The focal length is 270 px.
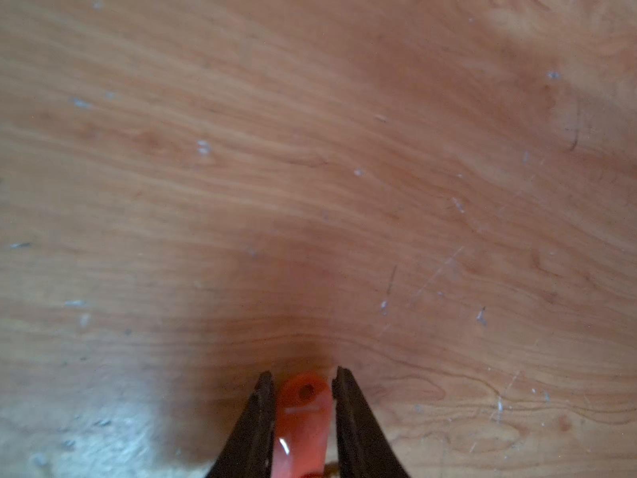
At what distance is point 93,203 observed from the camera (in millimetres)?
81

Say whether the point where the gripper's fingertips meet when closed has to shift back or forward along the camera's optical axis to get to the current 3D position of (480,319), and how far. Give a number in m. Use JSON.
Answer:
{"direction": "forward", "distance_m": 0.034}

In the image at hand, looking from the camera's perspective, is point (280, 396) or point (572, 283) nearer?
point (280, 396)

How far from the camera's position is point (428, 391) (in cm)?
12.2

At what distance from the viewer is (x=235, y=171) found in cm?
9.4

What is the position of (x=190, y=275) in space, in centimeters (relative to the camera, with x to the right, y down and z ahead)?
(-4.4, 1.1, 9.0)

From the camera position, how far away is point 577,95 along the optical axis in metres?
0.15

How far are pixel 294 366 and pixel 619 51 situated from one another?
0.24m

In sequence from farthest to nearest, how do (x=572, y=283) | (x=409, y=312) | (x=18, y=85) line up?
(x=572, y=283), (x=409, y=312), (x=18, y=85)

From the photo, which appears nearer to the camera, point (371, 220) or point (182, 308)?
point (182, 308)

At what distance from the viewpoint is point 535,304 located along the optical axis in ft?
0.46

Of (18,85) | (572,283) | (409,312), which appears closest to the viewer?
(18,85)

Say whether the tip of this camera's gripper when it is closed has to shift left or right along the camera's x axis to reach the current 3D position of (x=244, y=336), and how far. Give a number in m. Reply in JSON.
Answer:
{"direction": "left", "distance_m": 0.023}

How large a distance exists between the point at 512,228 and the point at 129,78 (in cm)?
17.0

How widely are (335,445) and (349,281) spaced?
0.06 m

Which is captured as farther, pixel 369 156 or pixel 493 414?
pixel 493 414

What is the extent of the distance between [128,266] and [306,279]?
0.197 feet

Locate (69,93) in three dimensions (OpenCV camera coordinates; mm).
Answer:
(-77, -42, 78)

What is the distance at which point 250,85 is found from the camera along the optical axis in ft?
0.31

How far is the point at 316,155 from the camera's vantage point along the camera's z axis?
0.10 meters

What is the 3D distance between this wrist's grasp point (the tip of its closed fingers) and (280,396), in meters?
0.01

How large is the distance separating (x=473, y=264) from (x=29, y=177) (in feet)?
0.56

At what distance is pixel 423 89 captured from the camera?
11.7cm

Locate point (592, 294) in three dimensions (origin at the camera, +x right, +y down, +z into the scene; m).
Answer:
(0.151, 0.028, 0.155)

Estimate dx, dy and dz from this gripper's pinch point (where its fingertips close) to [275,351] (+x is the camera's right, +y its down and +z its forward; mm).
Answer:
(-13, -10, 4)

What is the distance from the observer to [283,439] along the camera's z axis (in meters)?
0.09

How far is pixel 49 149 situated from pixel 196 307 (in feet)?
0.21
